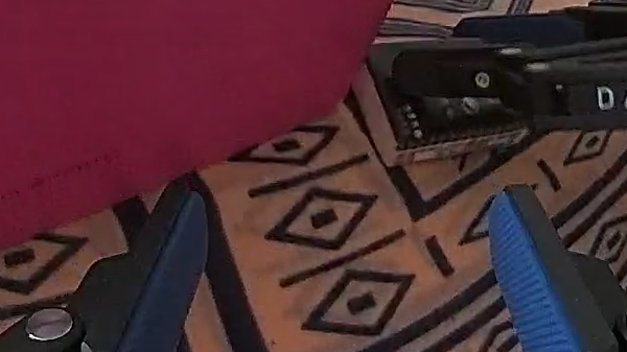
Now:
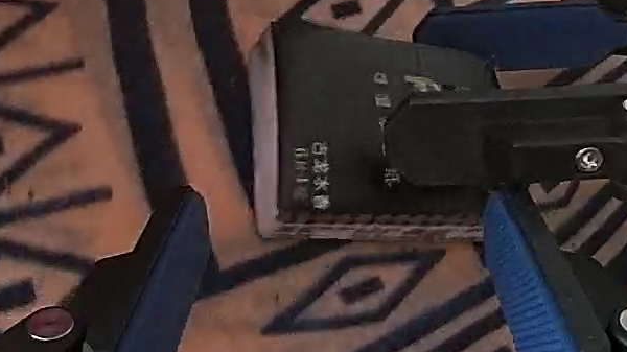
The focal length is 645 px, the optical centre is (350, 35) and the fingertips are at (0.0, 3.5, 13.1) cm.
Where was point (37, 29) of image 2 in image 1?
[73, 260]
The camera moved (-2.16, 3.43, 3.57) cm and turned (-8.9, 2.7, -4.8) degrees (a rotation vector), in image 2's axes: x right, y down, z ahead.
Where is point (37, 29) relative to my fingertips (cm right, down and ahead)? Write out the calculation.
In image 1: (73, 260)
Lens distortion: too large to triangulate
Depth: about 14.1 cm
Right of the camera: about -7.5 cm
Down from the camera: about -0.1 cm
From the fingertips = (right, down, depth) - fingertips = (-7.5, -0.1, 14.1) - (0.0, 3.5, 13.1) = (-7.5, -3.6, 1.0) cm
If I closed now, would that point be between the fingertips? no
